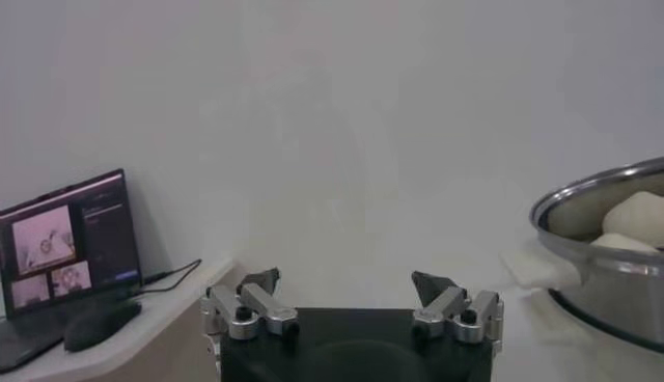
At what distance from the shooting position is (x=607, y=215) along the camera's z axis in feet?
1.327

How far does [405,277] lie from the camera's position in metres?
0.662

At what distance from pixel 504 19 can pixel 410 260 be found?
45.8 centimetres

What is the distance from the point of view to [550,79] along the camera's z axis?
587 millimetres

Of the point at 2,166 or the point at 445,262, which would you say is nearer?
the point at 445,262

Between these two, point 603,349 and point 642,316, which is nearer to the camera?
point 642,316

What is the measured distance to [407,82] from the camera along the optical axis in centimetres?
62.2

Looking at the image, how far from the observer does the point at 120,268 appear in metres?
0.687

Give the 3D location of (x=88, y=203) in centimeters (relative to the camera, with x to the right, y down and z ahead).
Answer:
(-50.8, 1.5, 70.8)

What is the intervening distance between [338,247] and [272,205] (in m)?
0.156

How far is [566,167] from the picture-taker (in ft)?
1.969

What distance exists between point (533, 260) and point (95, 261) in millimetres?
778

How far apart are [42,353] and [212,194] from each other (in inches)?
13.97

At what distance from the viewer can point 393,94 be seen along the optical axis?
0.628 m

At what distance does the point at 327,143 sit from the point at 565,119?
16.64 inches

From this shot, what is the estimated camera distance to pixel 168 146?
0.703 metres

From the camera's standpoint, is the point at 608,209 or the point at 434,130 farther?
the point at 434,130

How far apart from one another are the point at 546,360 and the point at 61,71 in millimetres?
1019

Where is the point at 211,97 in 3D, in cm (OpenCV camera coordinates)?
(-24.1, -19.8, 67.9)

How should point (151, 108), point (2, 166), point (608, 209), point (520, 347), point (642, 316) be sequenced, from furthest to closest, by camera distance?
point (2, 166), point (151, 108), point (520, 347), point (608, 209), point (642, 316)

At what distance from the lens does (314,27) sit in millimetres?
636

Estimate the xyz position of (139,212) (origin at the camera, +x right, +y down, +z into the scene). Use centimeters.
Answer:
(-41.2, 3.3, 72.8)

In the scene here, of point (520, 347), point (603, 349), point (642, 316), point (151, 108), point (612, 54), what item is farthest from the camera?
point (151, 108)
